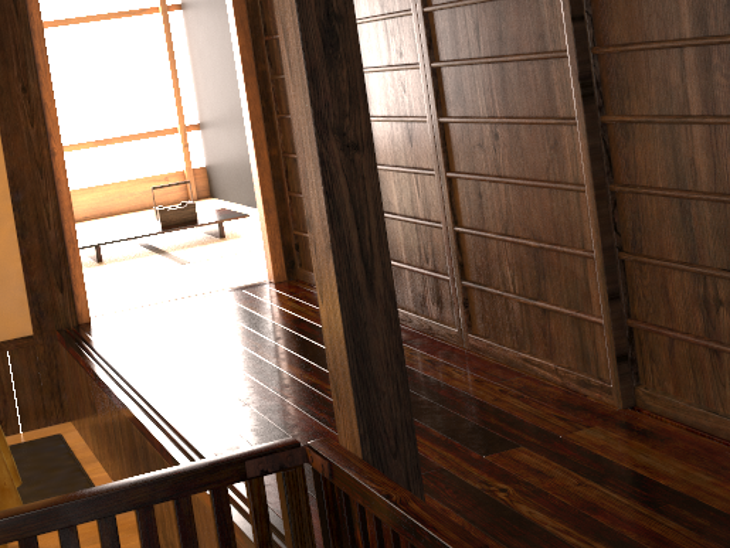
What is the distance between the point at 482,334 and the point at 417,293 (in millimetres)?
509

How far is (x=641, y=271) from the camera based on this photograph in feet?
11.5

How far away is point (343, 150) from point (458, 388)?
6.71ft

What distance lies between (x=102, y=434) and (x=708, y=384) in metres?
2.57

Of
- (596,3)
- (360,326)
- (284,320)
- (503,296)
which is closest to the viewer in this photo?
(360,326)

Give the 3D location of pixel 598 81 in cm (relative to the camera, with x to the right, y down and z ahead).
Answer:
(65, -53, 349)

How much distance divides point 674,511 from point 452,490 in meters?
0.55

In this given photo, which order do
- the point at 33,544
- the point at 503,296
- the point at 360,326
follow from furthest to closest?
the point at 503,296, the point at 360,326, the point at 33,544

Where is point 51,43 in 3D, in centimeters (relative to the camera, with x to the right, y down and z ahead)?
(-354, -260, 1384)

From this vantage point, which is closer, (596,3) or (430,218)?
(596,3)

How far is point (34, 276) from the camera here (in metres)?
5.77

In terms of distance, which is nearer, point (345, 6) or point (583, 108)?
point (345, 6)

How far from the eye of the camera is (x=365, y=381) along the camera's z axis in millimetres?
2183

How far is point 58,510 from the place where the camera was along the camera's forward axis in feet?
6.44

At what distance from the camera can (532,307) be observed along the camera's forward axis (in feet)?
13.3

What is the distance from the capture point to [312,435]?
12.4 ft

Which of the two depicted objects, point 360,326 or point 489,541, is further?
point 489,541

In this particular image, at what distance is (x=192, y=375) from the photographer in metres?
4.66

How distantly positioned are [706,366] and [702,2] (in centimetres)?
94

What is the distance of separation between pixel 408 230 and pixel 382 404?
2641 mm

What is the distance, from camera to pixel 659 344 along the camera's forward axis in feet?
11.5

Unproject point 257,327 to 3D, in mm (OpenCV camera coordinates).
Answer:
(-453, 224, 5308)

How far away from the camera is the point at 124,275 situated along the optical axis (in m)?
7.11
